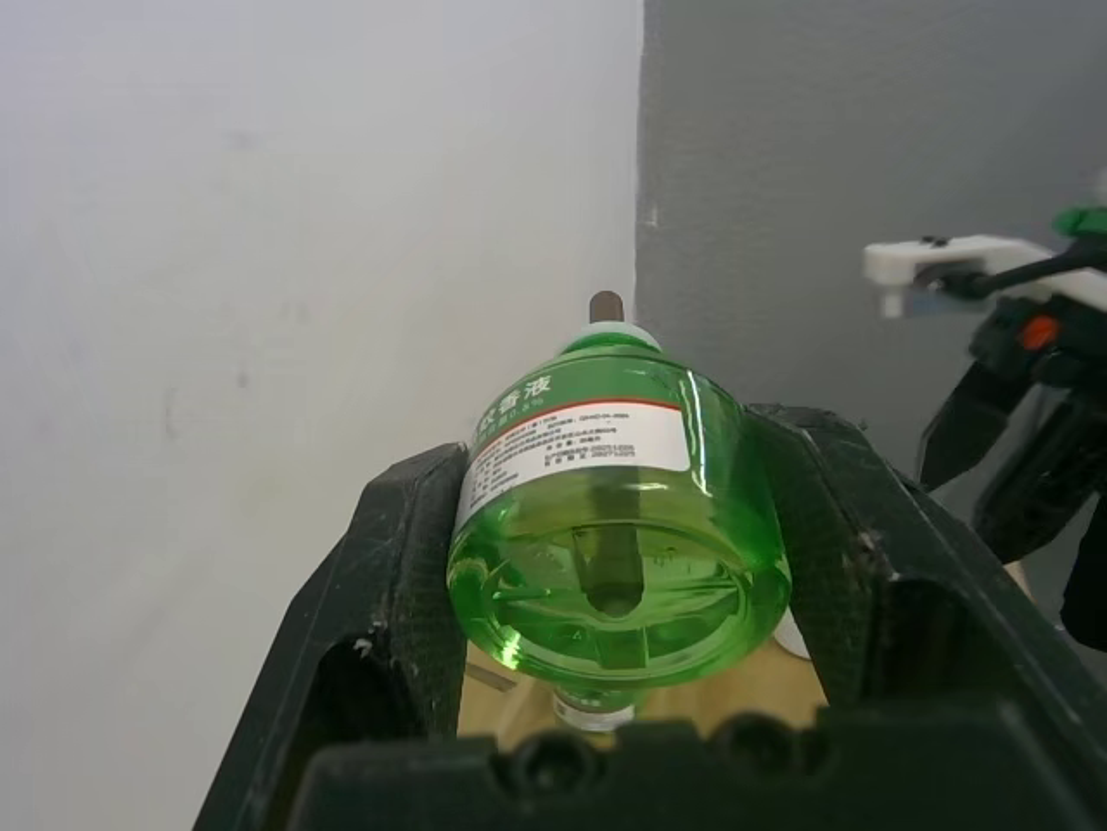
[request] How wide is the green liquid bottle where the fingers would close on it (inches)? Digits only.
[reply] 1.8
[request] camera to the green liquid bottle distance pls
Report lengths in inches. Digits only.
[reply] 3.2
